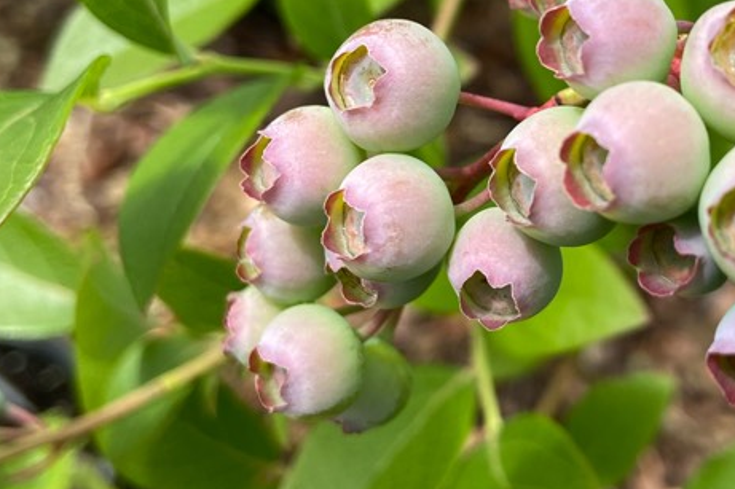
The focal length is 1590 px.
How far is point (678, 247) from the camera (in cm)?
11.2
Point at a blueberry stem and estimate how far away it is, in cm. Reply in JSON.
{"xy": [485, 383], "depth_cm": 16.9}
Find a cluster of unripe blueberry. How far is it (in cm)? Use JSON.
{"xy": [590, 179], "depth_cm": 10.9}
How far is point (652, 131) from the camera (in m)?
0.106
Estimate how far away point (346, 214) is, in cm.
11.5
